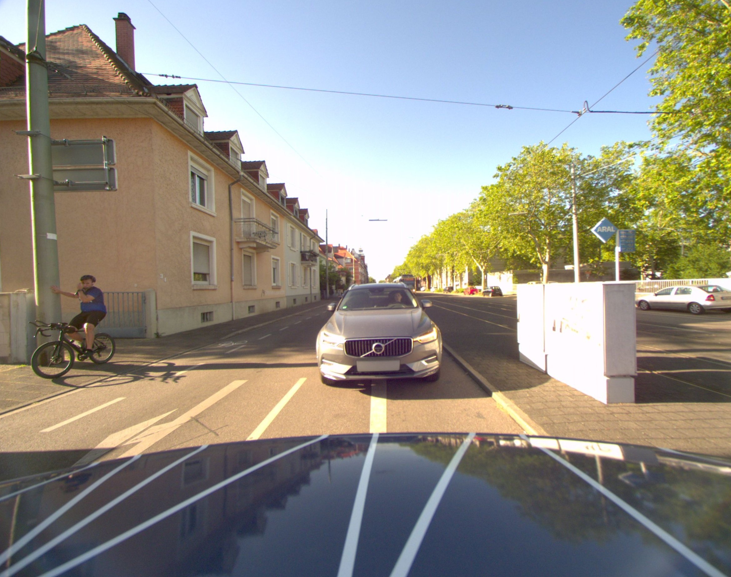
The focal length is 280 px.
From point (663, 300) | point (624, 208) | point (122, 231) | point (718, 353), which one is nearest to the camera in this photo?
point (718, 353)

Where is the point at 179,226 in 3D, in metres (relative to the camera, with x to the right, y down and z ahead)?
(-6.80, -2.27, 10.75)

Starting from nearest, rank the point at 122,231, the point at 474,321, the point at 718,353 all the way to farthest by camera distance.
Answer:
the point at 718,353 < the point at 122,231 < the point at 474,321

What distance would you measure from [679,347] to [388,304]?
6689mm

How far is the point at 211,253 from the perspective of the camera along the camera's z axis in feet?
42.0

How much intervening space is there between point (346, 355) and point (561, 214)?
3563cm

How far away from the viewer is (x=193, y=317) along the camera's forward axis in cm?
1135

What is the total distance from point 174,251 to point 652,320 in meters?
18.9

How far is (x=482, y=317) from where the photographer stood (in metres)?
13.1

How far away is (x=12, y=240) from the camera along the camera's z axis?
382 inches

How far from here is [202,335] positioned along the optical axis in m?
10.7

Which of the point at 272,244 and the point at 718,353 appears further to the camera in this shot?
the point at 272,244

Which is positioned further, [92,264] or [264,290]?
[264,290]

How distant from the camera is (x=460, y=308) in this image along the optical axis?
1855cm

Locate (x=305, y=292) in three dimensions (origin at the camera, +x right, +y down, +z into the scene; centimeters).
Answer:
(-583, 37, 2837)

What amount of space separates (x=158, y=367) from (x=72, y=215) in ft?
22.0

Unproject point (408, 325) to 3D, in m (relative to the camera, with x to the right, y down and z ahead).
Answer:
(0.69, 0.59, 4.49)

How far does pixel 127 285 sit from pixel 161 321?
60.2 inches

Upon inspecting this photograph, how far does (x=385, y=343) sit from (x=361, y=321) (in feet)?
3.79

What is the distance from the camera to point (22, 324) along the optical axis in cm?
608

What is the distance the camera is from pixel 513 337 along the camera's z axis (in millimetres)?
8089

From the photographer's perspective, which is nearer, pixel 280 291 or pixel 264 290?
pixel 264 290

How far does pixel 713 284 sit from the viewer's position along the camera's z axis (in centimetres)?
1577
